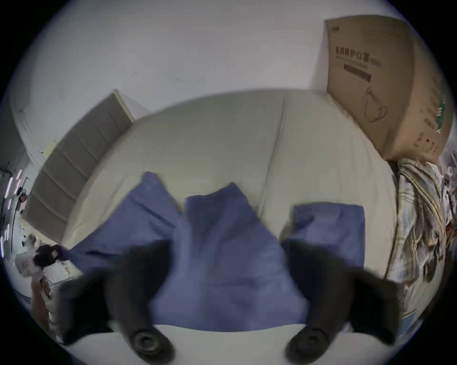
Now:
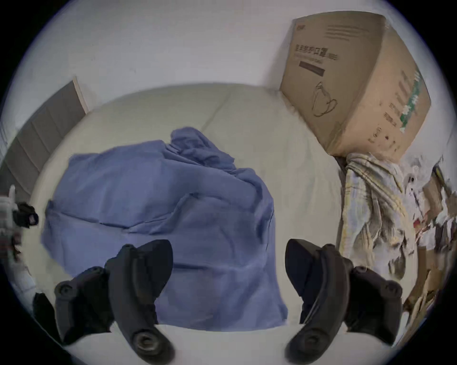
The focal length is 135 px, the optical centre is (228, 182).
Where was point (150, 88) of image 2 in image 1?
[199, 98]
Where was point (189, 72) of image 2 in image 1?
[237, 79]
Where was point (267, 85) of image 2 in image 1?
[315, 88]
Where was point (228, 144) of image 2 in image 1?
[305, 155]
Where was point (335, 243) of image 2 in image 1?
[392, 244]
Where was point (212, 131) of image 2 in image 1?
[286, 141]
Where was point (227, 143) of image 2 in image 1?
[303, 154]
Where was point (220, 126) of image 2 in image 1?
[290, 136]
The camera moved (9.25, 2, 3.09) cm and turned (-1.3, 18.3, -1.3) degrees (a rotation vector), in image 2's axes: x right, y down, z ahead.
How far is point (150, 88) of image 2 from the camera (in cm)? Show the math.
Same point in image 1: (199, 98)
Lens distortion: too large to triangulate
Estimated depth ≈ 65.4 cm
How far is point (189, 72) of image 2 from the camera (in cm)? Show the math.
Same point in image 1: (237, 79)
Lens distortion: too large to triangulate
Estimated depth ≈ 61.8 cm
